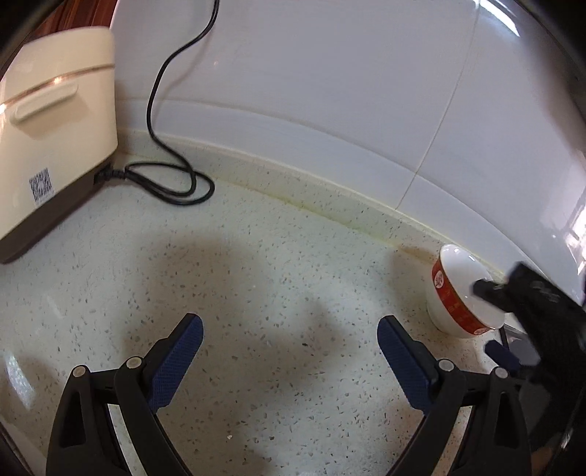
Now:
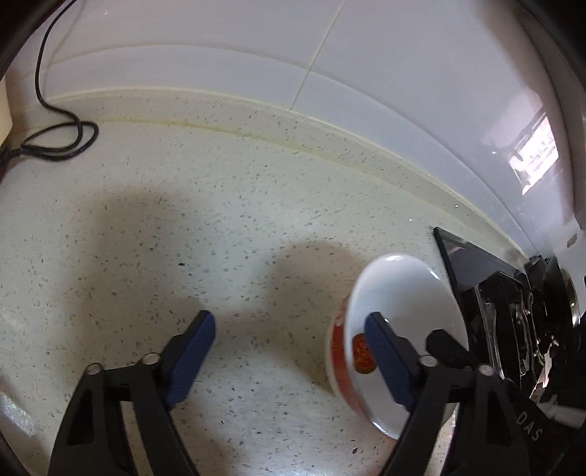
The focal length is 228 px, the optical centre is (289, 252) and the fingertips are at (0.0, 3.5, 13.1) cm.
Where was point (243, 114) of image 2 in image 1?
[356, 208]
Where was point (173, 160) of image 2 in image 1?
[286, 236]
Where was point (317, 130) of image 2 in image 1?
[416, 231]
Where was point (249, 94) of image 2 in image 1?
[362, 189]
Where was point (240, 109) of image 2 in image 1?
[354, 203]
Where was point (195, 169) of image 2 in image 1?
[304, 248]
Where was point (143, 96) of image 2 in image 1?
[263, 167]
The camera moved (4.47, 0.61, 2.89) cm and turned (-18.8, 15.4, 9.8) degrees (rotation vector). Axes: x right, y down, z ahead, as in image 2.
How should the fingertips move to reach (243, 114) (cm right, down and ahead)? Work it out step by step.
In image 1: (356, 208)
Lens distortion: too large to triangulate
Depth by eye ≈ 20.9 cm
Right of the camera ≈ -4.9 cm
Down from the camera ≈ -14.8 cm
Offset = (right, down, depth) − fingertips = (-4.9, -14.8, 20.9) − (0.0, 3.5, 13.1) = (-4.9, -18.3, 7.8) cm
Is that point where the fingertips would close? no
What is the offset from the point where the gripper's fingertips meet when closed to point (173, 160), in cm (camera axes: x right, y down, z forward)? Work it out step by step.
In image 1: (286, 236)
Lens distortion: too large to triangulate
Depth by eye ≈ 17.6 cm
Right of the camera ≈ -10.5 cm
Down from the camera ≈ -8.4 cm
Offset = (right, down, depth) − fingertips = (-10.5, -8.4, 17.6) − (0.0, 3.5, 13.1) = (-10.5, -11.9, 4.5) cm
Is that point where the fingertips would close? no
